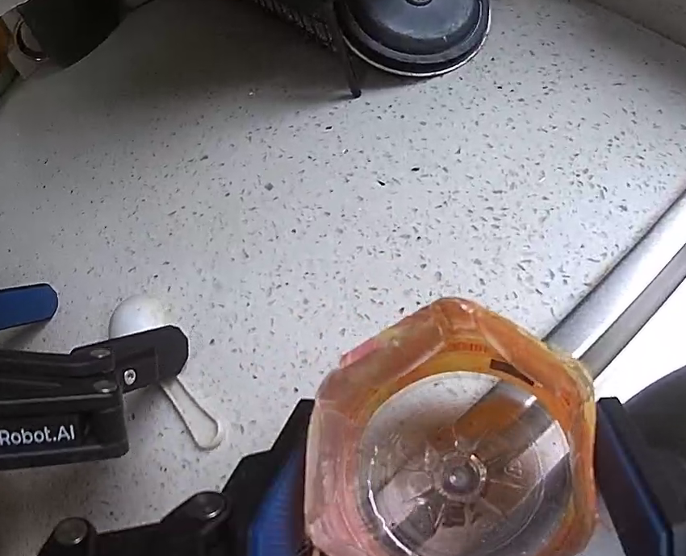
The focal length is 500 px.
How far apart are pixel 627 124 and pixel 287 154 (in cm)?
15.5

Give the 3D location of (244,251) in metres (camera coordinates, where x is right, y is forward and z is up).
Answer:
(-0.042, 0.206, 0.011)

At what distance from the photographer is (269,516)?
0.079 metres

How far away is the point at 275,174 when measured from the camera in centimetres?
22.3

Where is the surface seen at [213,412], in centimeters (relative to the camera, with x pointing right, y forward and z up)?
(-4.9, 17.4, -4.9)

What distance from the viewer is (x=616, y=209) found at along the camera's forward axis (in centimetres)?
16.1

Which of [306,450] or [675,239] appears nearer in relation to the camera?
[306,450]

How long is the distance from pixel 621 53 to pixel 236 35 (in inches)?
9.75

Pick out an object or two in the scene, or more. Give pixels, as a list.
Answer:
- orange cup (452, 476)

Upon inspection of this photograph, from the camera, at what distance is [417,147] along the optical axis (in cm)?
20.5

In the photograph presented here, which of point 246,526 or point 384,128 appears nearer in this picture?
point 246,526

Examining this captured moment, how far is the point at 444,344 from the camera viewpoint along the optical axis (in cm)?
8.9

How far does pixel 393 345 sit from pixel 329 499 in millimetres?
32

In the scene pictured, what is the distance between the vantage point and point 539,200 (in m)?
0.174

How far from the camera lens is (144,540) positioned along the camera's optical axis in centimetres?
7.6

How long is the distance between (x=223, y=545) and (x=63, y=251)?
9.39 inches

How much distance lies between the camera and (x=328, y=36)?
222mm

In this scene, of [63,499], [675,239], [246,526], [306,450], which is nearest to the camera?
[246,526]
